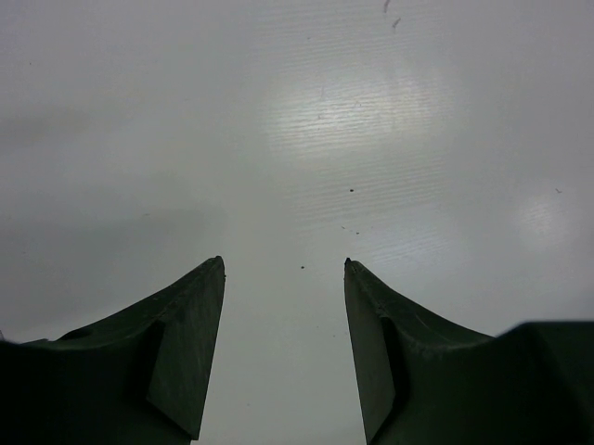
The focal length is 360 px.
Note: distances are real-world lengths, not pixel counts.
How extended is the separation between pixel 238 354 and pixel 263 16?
0.935ft

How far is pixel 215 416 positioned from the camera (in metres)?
0.343

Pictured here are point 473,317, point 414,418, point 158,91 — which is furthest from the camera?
point 473,317

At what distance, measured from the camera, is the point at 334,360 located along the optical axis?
1.182 ft

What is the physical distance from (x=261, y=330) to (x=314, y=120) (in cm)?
19.2

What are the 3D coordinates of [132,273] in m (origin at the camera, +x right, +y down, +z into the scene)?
(-0.136, 0.041, 0.292)

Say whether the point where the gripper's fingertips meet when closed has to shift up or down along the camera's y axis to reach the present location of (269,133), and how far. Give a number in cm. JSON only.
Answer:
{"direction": "up", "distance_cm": 9.0}

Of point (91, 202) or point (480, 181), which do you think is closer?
point (91, 202)

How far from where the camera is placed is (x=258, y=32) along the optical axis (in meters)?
0.274

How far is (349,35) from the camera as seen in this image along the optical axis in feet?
0.954

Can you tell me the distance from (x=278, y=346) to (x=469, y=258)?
0.693 ft

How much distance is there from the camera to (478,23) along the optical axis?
0.315m

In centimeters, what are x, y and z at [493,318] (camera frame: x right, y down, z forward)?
(21.3, 10.6, 39.9)

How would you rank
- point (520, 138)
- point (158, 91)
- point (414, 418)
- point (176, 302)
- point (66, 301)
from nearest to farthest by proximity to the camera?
point (414, 418)
point (176, 302)
point (158, 91)
point (66, 301)
point (520, 138)

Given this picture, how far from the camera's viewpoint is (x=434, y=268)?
14.33 inches

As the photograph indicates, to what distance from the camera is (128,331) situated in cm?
7.6

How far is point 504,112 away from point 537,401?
0.371 m

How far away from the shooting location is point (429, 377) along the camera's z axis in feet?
0.182

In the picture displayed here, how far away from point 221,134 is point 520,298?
0.363 meters

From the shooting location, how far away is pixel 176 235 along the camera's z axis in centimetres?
29.4

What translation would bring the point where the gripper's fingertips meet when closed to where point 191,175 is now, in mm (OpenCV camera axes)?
(-79, -56, 137)

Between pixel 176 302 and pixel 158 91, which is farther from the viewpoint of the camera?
pixel 158 91

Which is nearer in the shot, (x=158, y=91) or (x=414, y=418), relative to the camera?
(x=414, y=418)

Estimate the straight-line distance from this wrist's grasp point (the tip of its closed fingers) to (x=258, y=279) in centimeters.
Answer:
17.7

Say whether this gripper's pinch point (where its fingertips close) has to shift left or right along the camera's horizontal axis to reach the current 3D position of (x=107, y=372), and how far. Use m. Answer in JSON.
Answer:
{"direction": "left", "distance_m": 0.025}

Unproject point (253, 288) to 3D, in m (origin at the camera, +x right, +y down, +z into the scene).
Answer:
(-0.041, 0.058, 0.321)

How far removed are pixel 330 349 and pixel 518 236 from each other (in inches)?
9.05
